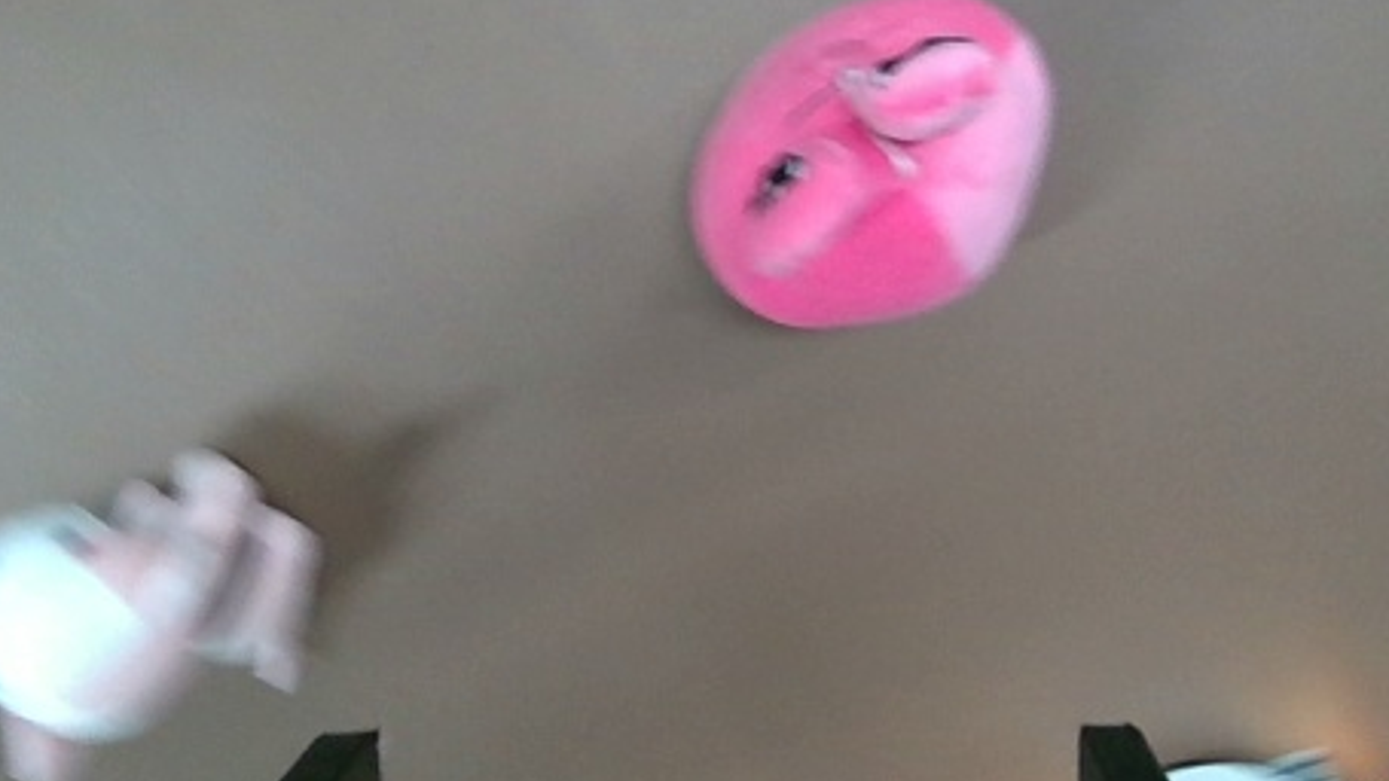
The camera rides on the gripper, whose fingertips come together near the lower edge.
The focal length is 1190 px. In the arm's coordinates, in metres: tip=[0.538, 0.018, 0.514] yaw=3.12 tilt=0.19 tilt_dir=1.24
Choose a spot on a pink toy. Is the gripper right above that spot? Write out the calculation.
Pink toy: pixel (868, 172)
Spot straight below the gripper: (830, 178)
Offset right in the picture ≈ 0.019 m
Offset up in the picture ≈ 0.002 m
Picture right, in the arm's axes = (cos(yaw), sin(yaw)) = (cos(3.12), sin(3.12)) = (-1.000, 0.022)
Picture up, in the arm's axes = (-sin(yaw), cos(yaw)) = (-0.022, -1.000)
Move = offset right × picture right + offset up × picture up = 0.019 × (-1.000, 0.022) + 0.002 × (-0.022, -1.000) = (-0.019, -0.002) m
Goal = tip + move = (0.538, 0.018) + (-0.019, -0.002) = (0.519, 0.016) m
Length of the move = √((-0.019)² + (-0.002)²) = 0.019 m
Lined up (within 0.02 m)? 0.019 < 0.02, so yes
